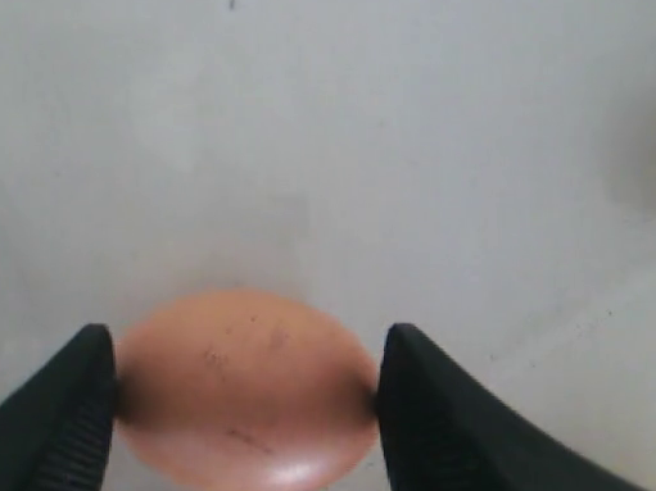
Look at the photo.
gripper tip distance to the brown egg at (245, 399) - 1.1 cm
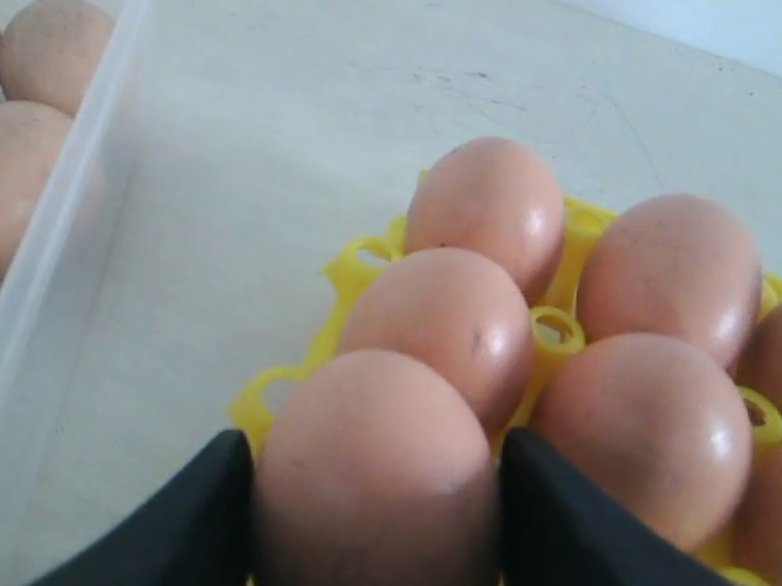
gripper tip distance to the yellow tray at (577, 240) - 7.7 cm
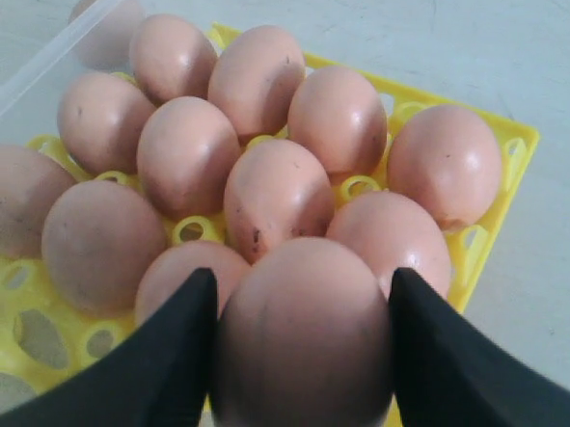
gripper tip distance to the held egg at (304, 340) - 2.9 cm
